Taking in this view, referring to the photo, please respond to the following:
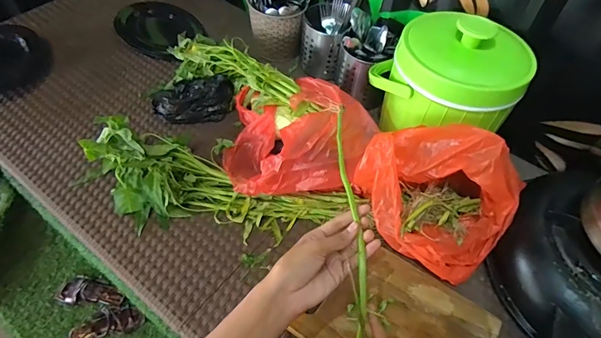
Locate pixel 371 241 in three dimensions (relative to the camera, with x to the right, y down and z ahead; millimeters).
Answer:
(77, 79, 431)

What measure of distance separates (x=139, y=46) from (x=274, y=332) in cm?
85.0

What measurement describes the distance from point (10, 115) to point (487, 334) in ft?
3.187

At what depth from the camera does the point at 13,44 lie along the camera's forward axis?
2.915ft

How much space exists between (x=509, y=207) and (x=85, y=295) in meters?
1.395

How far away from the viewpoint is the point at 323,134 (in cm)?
64.7

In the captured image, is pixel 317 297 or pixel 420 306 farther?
pixel 420 306

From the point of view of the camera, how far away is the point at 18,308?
1.418m

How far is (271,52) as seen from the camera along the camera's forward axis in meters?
0.942

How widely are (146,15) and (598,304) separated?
3.491 feet

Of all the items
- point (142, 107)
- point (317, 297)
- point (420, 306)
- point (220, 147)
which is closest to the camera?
point (317, 297)

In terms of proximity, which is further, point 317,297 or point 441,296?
point 441,296

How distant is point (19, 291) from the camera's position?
1.459 meters

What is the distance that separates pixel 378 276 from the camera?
24.91 inches

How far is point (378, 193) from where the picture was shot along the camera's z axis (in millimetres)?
630

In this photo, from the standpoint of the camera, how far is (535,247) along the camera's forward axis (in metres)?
0.616

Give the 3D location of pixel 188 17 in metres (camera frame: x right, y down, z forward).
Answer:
(-0.278, -0.378, 0.981)

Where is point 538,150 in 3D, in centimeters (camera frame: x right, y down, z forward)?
(50.1, -3.9, 83.1)

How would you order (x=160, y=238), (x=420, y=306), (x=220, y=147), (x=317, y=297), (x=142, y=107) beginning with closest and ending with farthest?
(x=317, y=297)
(x=420, y=306)
(x=160, y=238)
(x=220, y=147)
(x=142, y=107)

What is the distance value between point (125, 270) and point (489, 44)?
0.687 metres

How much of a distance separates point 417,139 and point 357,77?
0.277m

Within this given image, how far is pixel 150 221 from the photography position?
27.00 inches
